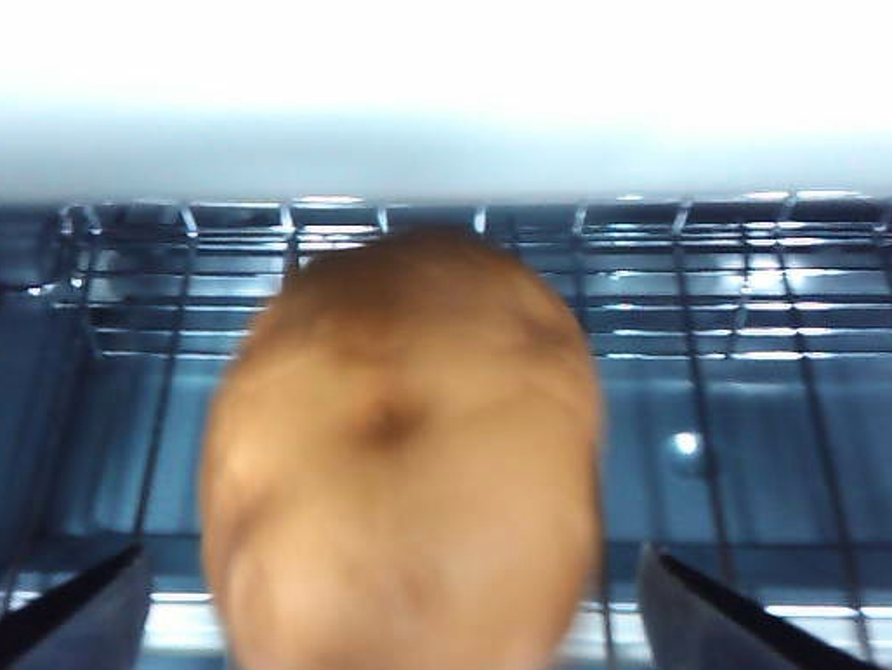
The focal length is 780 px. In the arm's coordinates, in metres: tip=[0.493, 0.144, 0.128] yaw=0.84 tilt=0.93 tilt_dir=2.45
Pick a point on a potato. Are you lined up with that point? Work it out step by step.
Potato: at (405, 476)
Where the gripper would land if it went straight down: (414, 601)
Offset right in the image ≈ -0.001 m
Offset up in the image ≈ 0.009 m
Image right, in the arm's axes = (cos(yaw), sin(yaw)) = (cos(0.84), sin(0.84)) = (0.667, 0.745)
Image up, in the arm's axes = (-sin(yaw), cos(yaw)) = (-0.745, 0.667)
Move = offset right * image right + offset up * image up = -0.001 * (0.667, 0.745) + 0.009 * (-0.745, 0.667) = (-0.007, 0.005) m
Goal = tip + move = (0.493, 0.144) + (-0.007, 0.005) = (0.486, 0.149) m
Distance to move = sqrt((-0.007)^2 + 0.005^2) = 0.009 m
Lined up (within 0.02 m)? 0.009 < 0.02, so yes
